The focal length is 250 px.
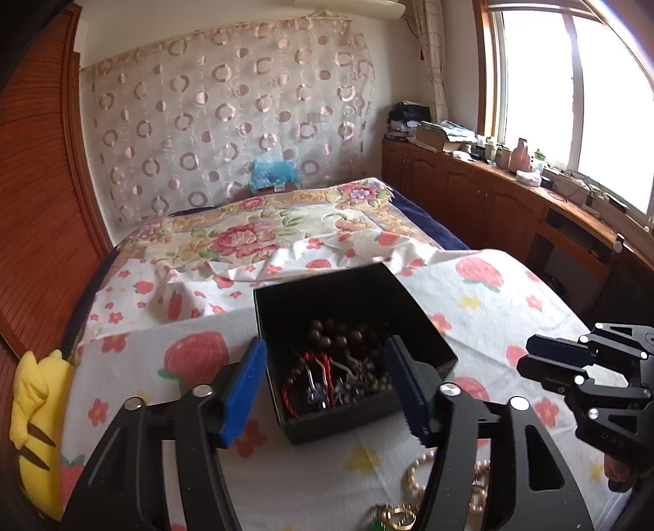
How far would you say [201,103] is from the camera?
1.327 meters

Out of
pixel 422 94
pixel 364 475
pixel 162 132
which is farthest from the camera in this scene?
pixel 422 94

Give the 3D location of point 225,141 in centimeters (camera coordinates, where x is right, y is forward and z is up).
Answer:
(-75.7, 158.3, 102.4)

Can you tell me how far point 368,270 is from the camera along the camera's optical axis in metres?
0.241

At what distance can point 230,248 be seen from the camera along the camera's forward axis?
3.049 ft

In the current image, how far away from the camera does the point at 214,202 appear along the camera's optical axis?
181.6 centimetres

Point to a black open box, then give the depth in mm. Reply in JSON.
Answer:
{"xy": [425, 339], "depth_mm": 188}

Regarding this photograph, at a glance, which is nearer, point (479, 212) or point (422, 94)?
point (479, 212)

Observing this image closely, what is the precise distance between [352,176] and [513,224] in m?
1.377

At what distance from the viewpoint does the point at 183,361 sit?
22.0 centimetres

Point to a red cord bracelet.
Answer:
(328, 378)

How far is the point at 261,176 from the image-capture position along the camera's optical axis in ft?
5.950

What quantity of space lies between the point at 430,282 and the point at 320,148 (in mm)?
1871

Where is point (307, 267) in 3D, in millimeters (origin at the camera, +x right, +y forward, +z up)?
(-59, 801, 32)

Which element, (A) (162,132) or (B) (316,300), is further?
(A) (162,132)

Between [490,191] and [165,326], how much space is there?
152.3 centimetres

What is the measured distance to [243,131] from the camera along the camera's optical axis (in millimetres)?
1596

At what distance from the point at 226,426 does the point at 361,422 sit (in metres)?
0.133

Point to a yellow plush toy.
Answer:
[33,421]

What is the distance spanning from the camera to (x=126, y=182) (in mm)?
1405
